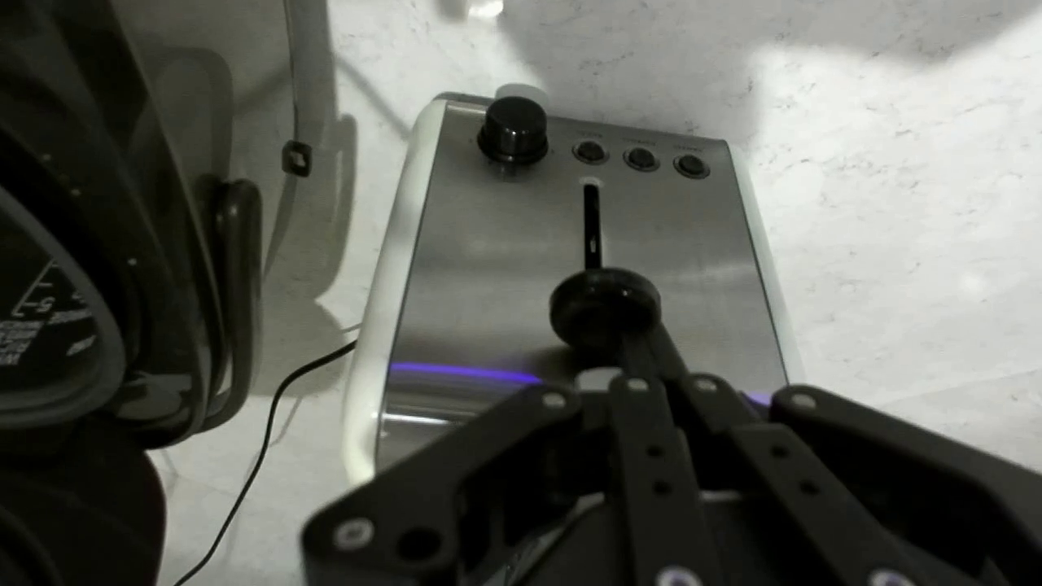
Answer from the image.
From this view, does the black dial appear narrower than 5.6cm? -> Yes.
Should the black dial go down or up in the frame in order to reach the black lever? -> Down.
